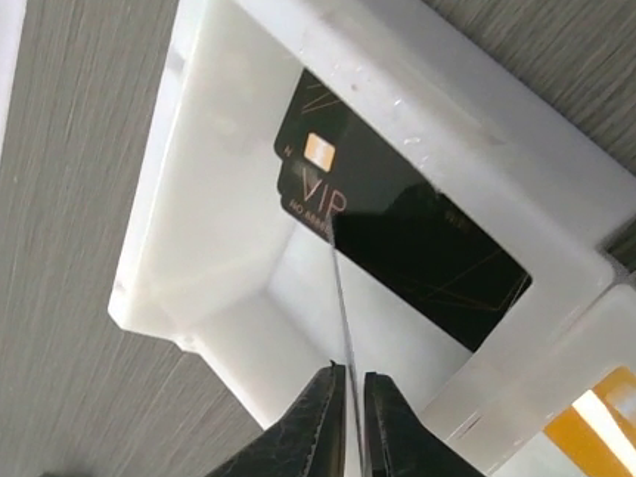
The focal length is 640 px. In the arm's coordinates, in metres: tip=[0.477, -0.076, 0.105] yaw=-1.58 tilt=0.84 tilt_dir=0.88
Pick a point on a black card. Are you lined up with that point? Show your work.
Black card: pixel (360, 198)
Where the gripper would land, going straight down: (461, 323)
Gap right in the image: about -0.037 m
Gap up in the image: about 0.031 m
Image right, in the arm's axes = (cos(yaw), sin(yaw)) = (cos(-1.58), sin(-1.58)) = (-0.009, -1.000)
Image up, in the arm's axes = (-sin(yaw), cos(yaw)) = (1.000, -0.009)
Move = gap right * image right + gap up * image up = -0.037 * (-0.009, -1.000) + 0.031 * (1.000, -0.009) = (0.031, 0.037) m
New position = tip + move = (0.477, -0.076) + (0.031, 0.037) = (0.508, -0.039) m
Length of the move = sqrt(0.031^2 + 0.037^2) = 0.048 m
Lined up (within 0.02 m)? 0.048 >= 0.02, so no
